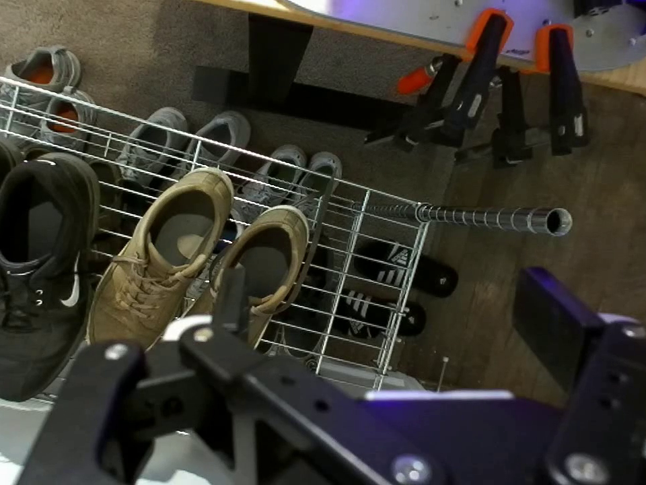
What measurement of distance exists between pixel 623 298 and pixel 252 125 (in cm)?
112.5

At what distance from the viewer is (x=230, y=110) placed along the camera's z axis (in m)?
1.20

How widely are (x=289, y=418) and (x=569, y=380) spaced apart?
0.09 metres

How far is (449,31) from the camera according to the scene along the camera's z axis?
0.47m

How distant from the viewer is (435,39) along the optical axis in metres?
0.47

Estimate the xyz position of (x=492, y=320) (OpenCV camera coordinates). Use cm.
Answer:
(46.0, 21.4, 137.7)

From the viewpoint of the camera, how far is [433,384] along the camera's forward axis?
4.448 feet

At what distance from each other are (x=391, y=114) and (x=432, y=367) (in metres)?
0.68

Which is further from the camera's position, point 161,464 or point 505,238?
point 505,238

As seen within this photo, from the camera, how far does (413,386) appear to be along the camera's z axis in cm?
127.8

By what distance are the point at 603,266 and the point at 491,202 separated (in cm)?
37.3

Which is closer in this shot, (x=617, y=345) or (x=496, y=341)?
(x=617, y=345)

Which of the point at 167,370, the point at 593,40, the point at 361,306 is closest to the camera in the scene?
the point at 167,370

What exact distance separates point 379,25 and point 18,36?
41.02 inches

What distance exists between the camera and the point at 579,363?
0.13 metres

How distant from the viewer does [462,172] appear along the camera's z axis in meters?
1.33

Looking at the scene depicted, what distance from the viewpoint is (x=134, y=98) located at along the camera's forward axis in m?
1.16

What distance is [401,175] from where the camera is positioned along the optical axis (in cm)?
130.3

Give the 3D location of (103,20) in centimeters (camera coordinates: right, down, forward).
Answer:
(-51.9, -52.5, 114.0)

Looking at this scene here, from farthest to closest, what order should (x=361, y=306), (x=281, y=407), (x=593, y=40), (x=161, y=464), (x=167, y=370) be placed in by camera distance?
(x=361, y=306) → (x=161, y=464) → (x=593, y=40) → (x=167, y=370) → (x=281, y=407)

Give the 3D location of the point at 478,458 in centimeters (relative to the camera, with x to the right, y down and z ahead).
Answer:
(2.5, 3.6, 8.3)

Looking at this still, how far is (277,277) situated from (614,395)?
52.5 centimetres

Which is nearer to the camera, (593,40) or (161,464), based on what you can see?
(593,40)
